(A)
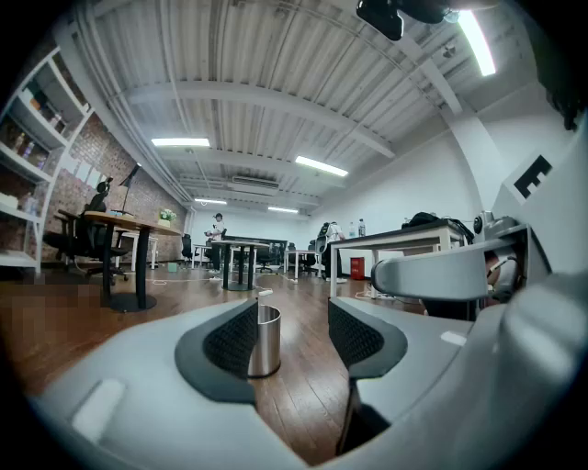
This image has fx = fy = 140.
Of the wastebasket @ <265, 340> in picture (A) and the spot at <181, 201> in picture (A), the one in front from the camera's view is the wastebasket @ <265, 340> in picture (A).
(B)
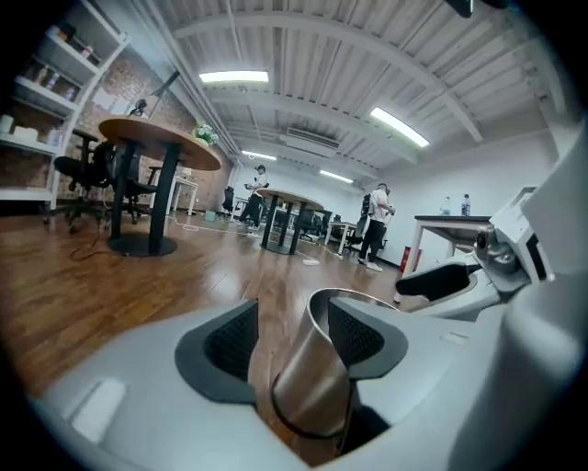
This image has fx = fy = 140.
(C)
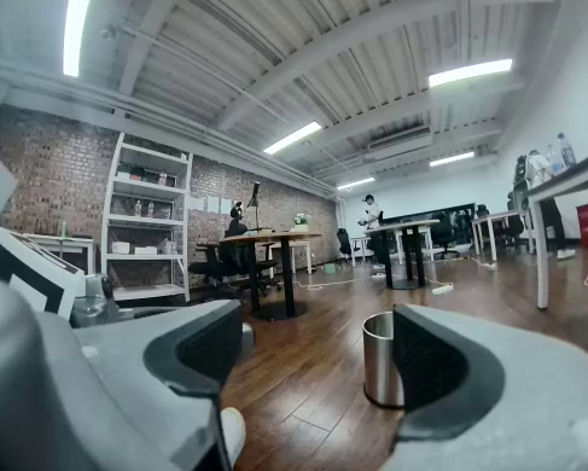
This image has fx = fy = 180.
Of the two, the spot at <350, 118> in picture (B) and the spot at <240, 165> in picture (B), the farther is the spot at <240, 165> in picture (B).
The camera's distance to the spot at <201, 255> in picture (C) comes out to 2.90 meters.
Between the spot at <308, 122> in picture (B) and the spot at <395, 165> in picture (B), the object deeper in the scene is the spot at <395, 165> in picture (B).
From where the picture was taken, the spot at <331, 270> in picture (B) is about 1.58 meters away.
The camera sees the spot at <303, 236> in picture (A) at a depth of 6.25 meters.
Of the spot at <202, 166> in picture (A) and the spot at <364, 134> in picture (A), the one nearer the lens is the spot at <364, 134> in picture (A).
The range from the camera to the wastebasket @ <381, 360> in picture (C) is 0.51 meters.
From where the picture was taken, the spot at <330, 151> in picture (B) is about 3.49 meters away.
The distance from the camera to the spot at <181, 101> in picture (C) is 2.29 meters.
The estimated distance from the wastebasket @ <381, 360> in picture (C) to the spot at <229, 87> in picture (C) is 3.31 meters.
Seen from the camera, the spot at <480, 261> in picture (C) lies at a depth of 2.17 meters.
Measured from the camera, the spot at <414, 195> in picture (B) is 2.71 meters away.
